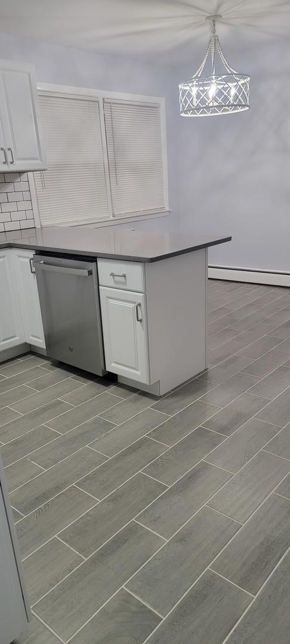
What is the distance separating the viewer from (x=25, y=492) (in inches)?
79.7

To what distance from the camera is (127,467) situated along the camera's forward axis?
215 centimetres

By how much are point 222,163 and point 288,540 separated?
177 inches

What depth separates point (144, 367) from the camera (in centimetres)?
265

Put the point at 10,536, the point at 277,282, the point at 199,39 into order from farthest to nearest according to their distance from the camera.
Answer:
the point at 277,282 → the point at 199,39 → the point at 10,536

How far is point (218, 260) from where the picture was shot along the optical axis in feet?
18.6

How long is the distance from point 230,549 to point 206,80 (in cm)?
309

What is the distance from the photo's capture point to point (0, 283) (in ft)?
10.7

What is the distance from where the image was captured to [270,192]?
16.4ft

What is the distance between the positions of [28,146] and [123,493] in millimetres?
2625

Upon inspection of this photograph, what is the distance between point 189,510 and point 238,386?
3.82 ft

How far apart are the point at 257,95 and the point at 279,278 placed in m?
1.93

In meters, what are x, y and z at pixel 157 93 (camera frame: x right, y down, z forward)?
(0.14, -2.54, 5.12)

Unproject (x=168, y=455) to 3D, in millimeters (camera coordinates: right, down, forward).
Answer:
(114, 643, 2225)

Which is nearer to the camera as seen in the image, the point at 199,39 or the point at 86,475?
the point at 86,475

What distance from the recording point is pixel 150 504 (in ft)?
6.28

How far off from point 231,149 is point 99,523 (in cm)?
450

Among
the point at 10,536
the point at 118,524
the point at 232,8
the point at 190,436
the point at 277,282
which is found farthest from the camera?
the point at 277,282

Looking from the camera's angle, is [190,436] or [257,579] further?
[190,436]

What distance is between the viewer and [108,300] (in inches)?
107

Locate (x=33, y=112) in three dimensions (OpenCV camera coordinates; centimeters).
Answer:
(-82, -154, 340)

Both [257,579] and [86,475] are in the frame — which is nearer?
[257,579]

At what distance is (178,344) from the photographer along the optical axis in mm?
2816
